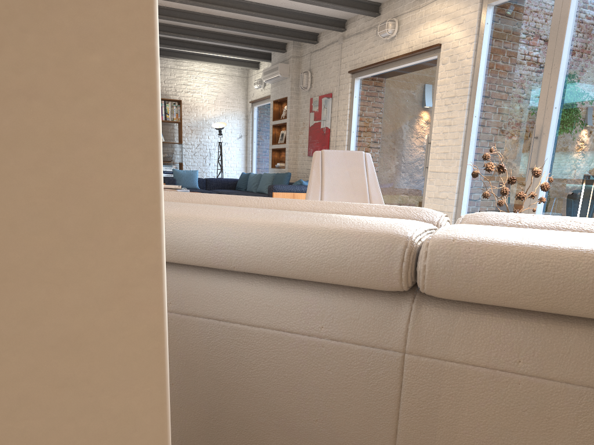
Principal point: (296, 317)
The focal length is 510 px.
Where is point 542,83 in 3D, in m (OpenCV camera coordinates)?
(2.28, -2.17, 4.70)

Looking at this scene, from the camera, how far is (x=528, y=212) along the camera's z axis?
495cm

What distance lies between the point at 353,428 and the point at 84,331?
52 cm

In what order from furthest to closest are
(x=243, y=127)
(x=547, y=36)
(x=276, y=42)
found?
(x=243, y=127) → (x=276, y=42) → (x=547, y=36)

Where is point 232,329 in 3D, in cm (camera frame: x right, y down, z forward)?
(-11, 2, 88)

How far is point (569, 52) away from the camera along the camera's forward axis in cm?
450

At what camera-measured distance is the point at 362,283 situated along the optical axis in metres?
0.77

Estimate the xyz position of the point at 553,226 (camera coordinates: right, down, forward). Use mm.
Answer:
(438, -155, 865)

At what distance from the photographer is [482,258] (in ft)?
2.22

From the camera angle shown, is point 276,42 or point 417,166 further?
point 276,42

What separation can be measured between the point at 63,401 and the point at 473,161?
591 cm

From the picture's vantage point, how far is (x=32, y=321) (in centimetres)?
40

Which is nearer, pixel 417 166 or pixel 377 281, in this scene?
pixel 377 281

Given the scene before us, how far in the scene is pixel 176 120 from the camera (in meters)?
10.6

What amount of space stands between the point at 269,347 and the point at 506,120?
207 inches

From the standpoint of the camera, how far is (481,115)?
547cm

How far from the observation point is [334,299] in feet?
2.65

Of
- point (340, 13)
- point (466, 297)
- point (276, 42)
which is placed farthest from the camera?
point (276, 42)

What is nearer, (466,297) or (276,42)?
(466,297)

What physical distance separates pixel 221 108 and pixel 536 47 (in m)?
7.86

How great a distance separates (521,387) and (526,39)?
17.7ft

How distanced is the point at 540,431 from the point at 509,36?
18.3 ft

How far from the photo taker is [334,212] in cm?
102
